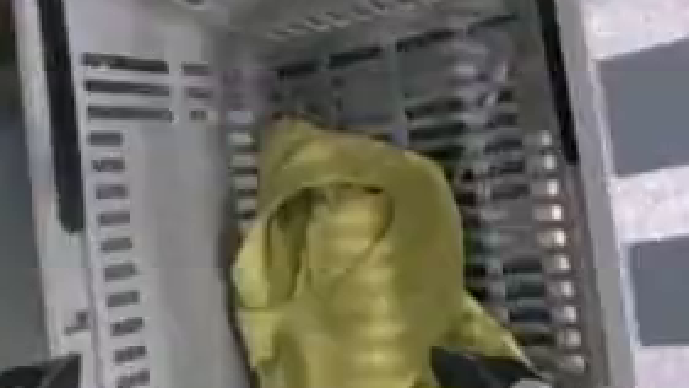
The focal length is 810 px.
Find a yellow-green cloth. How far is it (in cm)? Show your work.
Pixel: (349, 273)
Opposite edges: (241, 327), (459, 232)
Span in pixels = √((459 - 241)² + (327 - 232)²) = 238 px
Real span ≈ 15.3 cm
Distance = focal length · real span / span in pixels = 810 · 15.3 / 238 = 52.1 cm
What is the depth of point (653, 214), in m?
0.509
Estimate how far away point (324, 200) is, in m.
0.516
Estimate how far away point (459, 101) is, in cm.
54.8
